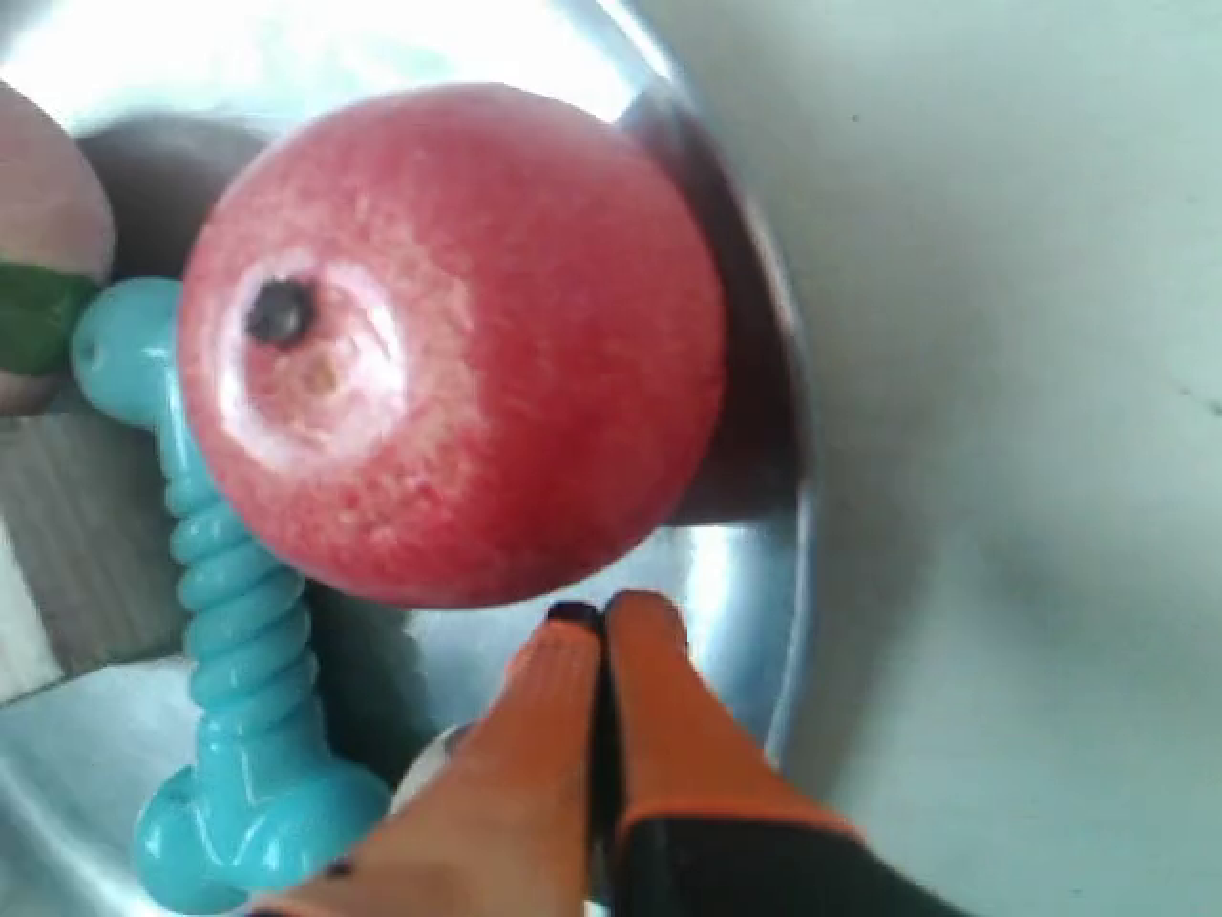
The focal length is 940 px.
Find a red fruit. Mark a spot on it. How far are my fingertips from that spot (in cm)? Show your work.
Where the fingertips would meet: at (604, 668), depth ≈ 12.0 cm
Red fruit: at (468, 402), depth ≈ 10.8 cm
Ahead = object depth − fingertip depth = 10.8 − 12.0 = -1.2 cm
Right of the fingertips ≈ -1.5 cm
Down from the fingertips ≈ -3.4 cm
Straight-line distance = √(ahead² + right² + down²) = √((-1.2)² + (-1.5)² + (-3.4)²) = 3.9 cm
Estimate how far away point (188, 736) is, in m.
0.226
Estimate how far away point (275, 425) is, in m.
0.114
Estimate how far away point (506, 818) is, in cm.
7.0
